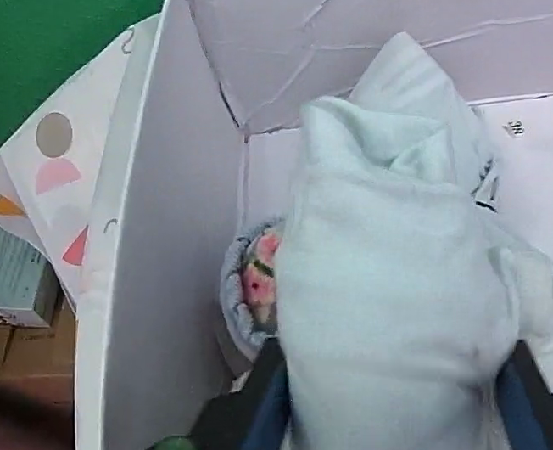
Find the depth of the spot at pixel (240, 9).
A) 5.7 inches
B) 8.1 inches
B) 8.1 inches

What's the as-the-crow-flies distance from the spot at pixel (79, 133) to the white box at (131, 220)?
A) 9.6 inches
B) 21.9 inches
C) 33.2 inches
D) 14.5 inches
A) 9.6 inches

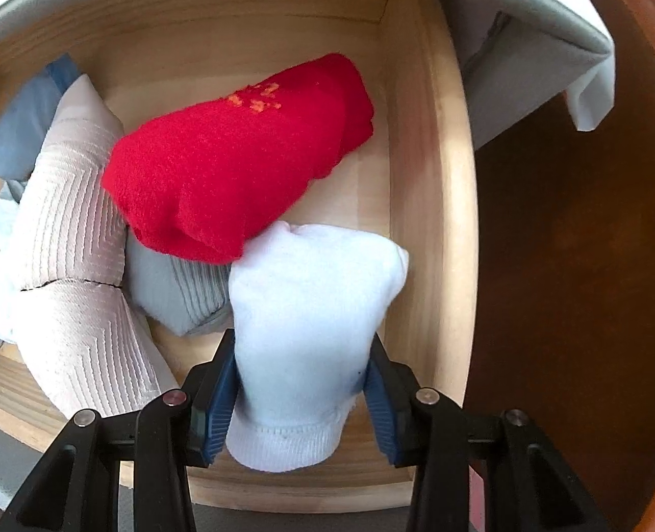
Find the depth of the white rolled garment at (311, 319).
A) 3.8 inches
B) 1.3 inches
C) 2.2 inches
A) 3.8 inches

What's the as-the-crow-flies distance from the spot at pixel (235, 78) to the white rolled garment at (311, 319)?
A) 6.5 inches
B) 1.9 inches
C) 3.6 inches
A) 6.5 inches

